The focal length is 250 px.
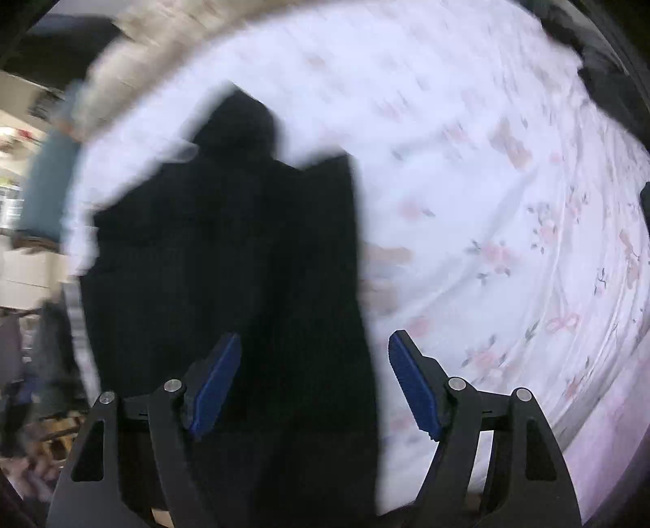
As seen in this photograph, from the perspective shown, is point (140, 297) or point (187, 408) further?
point (140, 297)

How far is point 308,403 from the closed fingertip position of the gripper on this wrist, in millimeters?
95

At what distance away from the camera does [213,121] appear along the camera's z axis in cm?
23.7

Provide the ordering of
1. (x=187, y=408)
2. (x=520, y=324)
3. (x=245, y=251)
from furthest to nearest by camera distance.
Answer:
1. (x=245, y=251)
2. (x=520, y=324)
3. (x=187, y=408)

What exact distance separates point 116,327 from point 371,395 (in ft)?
1.09

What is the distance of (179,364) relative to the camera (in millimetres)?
229

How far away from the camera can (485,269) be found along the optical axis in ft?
0.54

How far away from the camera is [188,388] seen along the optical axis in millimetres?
73

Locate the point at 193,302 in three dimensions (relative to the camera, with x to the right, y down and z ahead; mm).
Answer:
(-123, 33, 227)

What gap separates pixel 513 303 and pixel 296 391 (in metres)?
0.20

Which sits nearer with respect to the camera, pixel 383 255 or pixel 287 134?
pixel 383 255

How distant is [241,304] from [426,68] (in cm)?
34.2

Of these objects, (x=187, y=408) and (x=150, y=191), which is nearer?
(x=187, y=408)

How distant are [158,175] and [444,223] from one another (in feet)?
1.10

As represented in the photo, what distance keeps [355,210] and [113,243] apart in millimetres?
343

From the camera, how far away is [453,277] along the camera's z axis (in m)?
0.17

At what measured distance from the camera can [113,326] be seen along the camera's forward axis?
26.0 cm

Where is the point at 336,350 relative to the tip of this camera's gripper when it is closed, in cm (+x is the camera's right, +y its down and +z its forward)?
(1.5, 2.8, 6.3)

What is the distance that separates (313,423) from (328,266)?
0.13 metres

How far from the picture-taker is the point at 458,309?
0.549ft

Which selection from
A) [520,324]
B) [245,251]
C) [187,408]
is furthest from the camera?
[245,251]

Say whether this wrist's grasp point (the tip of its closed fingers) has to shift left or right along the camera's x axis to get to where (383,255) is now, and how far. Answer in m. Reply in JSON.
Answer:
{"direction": "right", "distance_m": 0.052}

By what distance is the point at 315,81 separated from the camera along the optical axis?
0.793 ft

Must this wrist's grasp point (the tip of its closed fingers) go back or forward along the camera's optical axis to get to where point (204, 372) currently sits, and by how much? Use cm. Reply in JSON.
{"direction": "back", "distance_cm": 4.5}

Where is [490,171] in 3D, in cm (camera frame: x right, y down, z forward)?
(15.8, -9.0, 17.3)

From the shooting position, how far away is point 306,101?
23.9 centimetres

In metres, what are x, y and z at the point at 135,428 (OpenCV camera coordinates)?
(-0.063, 0.056, 0.056)
